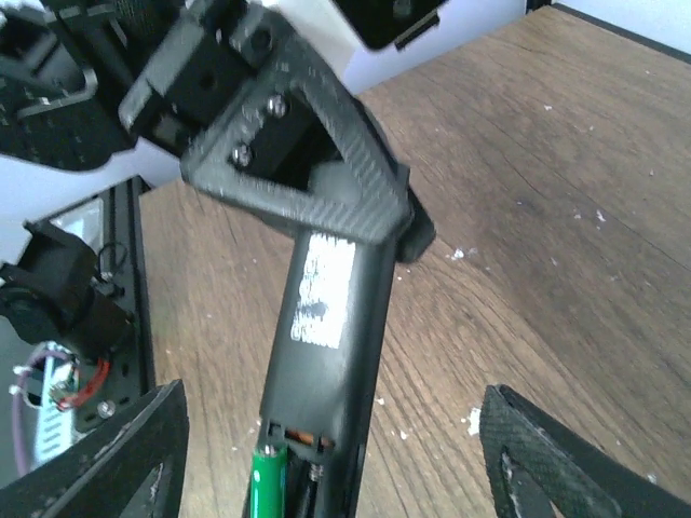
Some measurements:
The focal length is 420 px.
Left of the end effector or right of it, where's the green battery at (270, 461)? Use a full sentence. With respect to the fingers, the green battery at (270, 461) is located on the left.
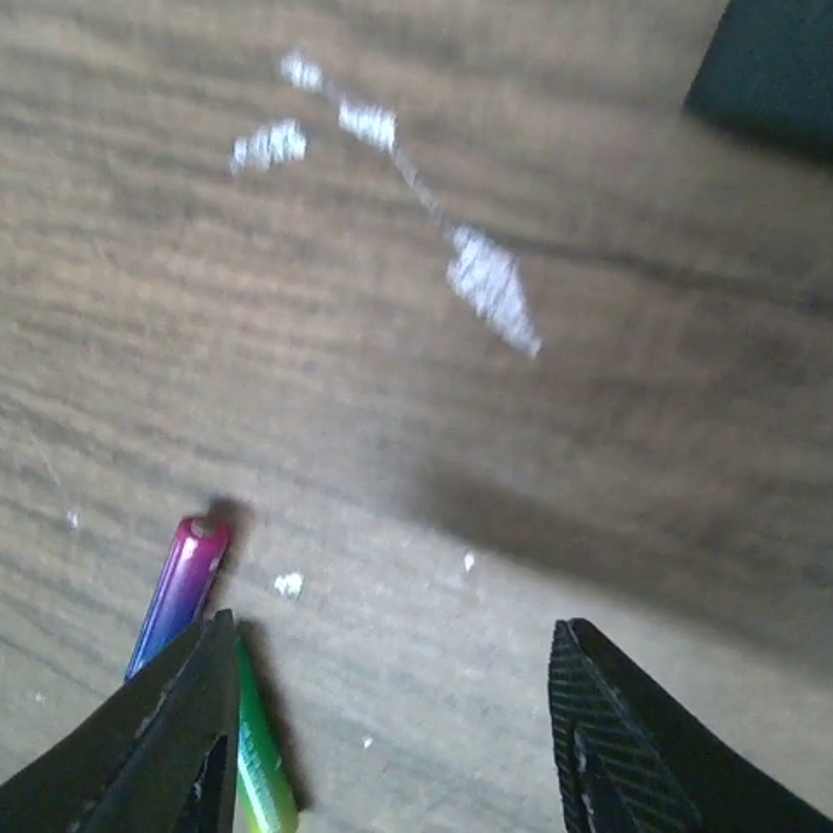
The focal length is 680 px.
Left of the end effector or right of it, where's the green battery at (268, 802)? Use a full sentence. With respect to the fingers, the green battery at (268, 802) is located on the left.
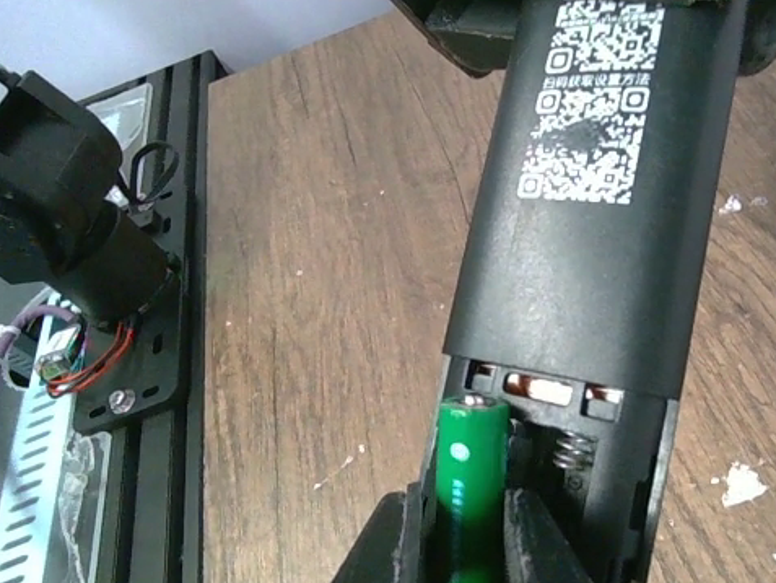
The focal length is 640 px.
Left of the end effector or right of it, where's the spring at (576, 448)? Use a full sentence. With respect to the fingers, the spring at (576, 448) is located on the right.
